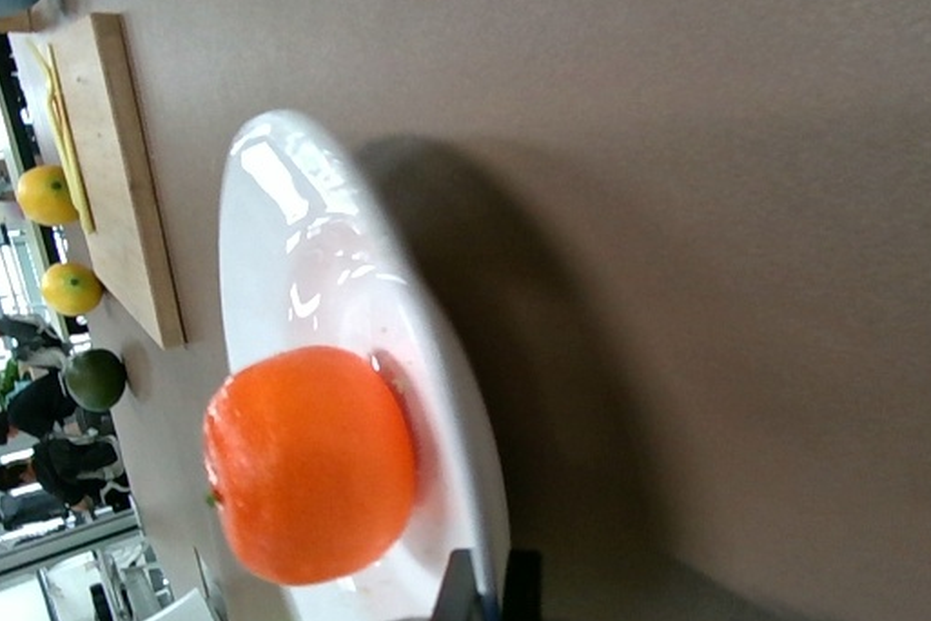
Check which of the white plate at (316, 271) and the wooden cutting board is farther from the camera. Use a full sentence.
Between the white plate at (316, 271) and the wooden cutting board, the one lying at greater depth is the wooden cutting board.

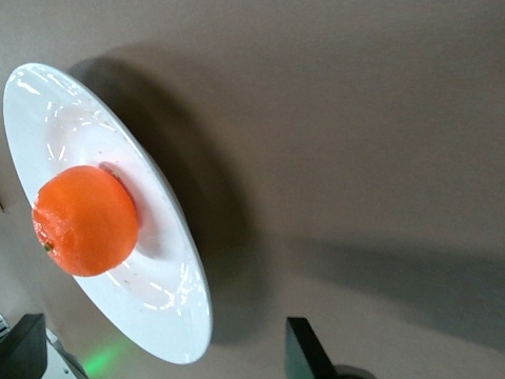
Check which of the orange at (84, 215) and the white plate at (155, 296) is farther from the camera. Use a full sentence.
Between the orange at (84, 215) and the white plate at (155, 296), the one lying at greater depth is the white plate.

